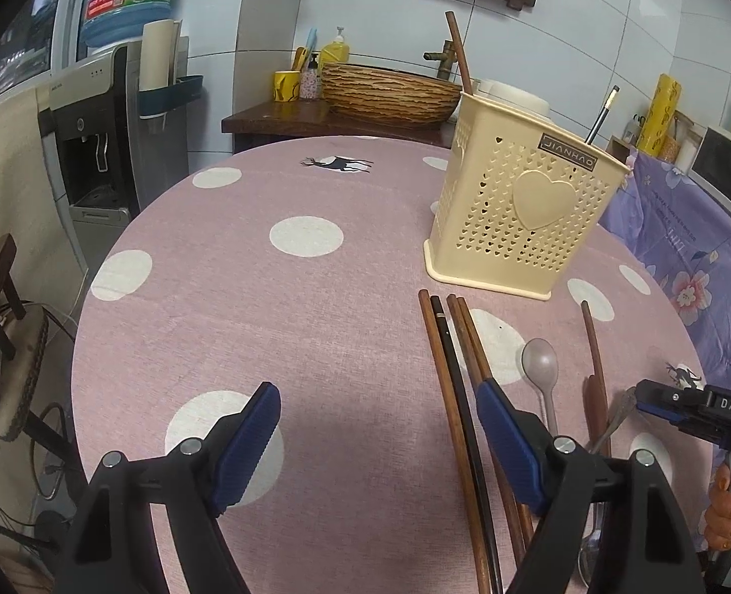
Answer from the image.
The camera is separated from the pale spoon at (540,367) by 19.7 cm.
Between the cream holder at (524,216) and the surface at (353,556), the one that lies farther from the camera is the cream holder at (524,216).
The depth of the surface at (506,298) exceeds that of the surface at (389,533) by 14.3 cm.
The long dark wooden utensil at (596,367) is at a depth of 21.4 cm.
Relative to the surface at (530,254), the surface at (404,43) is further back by 55.5 cm.
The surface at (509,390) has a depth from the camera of 19.3 cm.
